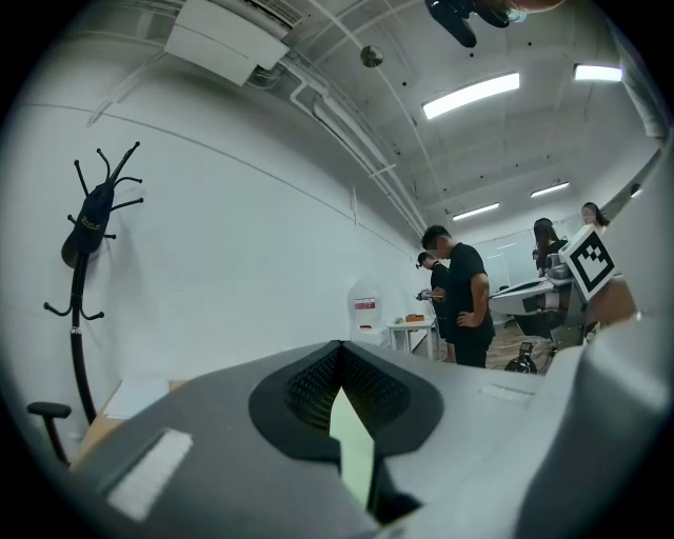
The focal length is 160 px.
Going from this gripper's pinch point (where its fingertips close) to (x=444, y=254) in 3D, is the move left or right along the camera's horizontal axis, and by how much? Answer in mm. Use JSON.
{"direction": "right", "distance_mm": 750}

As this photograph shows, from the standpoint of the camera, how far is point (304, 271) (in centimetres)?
116.9

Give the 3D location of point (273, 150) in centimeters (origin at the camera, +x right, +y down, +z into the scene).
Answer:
(-56.8, -101.3, 114.8)

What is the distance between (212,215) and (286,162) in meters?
0.862

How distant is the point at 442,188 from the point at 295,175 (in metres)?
3.650

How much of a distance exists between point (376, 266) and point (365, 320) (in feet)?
2.995

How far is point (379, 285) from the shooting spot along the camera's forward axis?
147.6 centimetres

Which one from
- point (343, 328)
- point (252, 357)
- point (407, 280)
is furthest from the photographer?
point (407, 280)

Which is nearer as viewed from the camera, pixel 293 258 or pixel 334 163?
pixel 293 258

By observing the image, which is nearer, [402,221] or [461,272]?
[461,272]

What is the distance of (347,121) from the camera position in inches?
45.96

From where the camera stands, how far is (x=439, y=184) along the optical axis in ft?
10.191

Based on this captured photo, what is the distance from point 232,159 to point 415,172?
3289 mm

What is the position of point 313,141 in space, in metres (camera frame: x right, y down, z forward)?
(-0.306, -1.517, 1.632)

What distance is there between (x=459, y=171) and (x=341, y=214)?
308.2 centimetres

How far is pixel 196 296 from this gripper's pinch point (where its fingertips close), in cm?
86.0

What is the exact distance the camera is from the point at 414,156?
2.476 meters

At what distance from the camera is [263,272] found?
3.019 ft

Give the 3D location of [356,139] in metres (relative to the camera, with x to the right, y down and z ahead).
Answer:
(0.194, -1.368, 1.444)

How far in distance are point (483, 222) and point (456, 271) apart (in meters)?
4.293

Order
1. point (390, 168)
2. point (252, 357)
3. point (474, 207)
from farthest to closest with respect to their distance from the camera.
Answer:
1. point (474, 207)
2. point (390, 168)
3. point (252, 357)

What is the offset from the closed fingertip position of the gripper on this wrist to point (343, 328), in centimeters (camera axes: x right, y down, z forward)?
(4.0, 51.0, 125.1)

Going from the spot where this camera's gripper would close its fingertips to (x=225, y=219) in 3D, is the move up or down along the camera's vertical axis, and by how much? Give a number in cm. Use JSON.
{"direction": "up", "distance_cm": 32.4}

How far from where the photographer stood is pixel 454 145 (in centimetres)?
206.9

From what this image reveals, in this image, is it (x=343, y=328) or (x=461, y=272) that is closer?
(x=461, y=272)

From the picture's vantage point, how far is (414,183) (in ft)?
10.247

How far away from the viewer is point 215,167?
0.759 m
